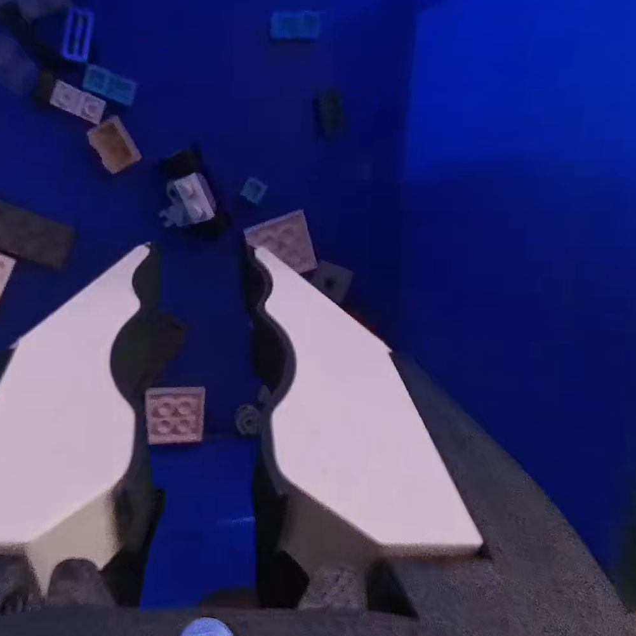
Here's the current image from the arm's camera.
What depth would a depth sensor at the camera report for the spot at pixel x=606, y=307? [centimetres]
Answer: 14.8
For the spot at pixel x=6, y=159 and the spot at pixel x=65, y=395, which is farther from the camera?
Answer: spot at pixel x=6, y=159
Depth comparison between the spot at pixel x=212, y=80 and the spot at pixel x=420, y=422: which is farther?
Answer: spot at pixel x=212, y=80
Let me know the depth of the spot at pixel x=426, y=106. [centimetres]
Answer: 19.4
Kindly provide the distance between the spot at pixel x=212, y=80 and the spot at pixel x=420, y=422. [centimetres]
Answer: 13.9
I need the actual distance from the spot at pixel x=6, y=159 to the spot at pixel x=426, y=106, not the on-screen one. [centimetres]
Answer: 14.9
